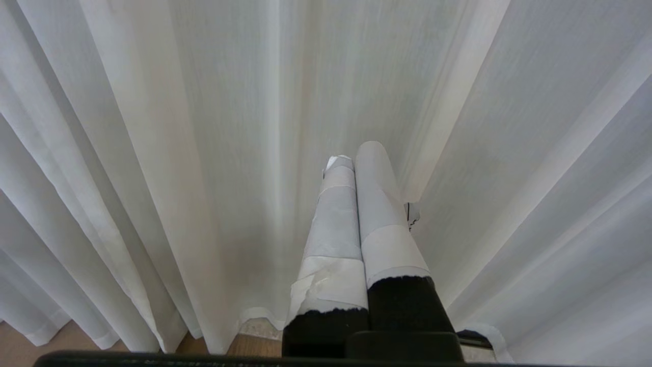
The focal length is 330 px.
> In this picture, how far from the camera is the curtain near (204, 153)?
Looks like 28.8 centimetres.
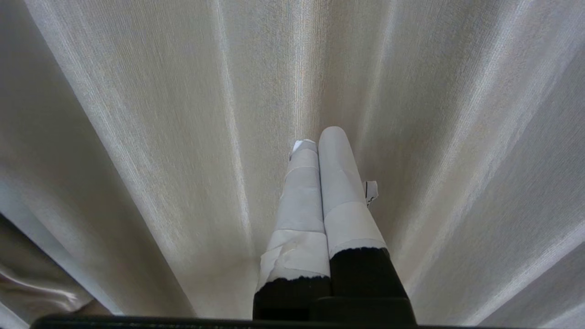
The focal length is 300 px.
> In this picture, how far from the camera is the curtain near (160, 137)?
Looks like 17.2 centimetres.
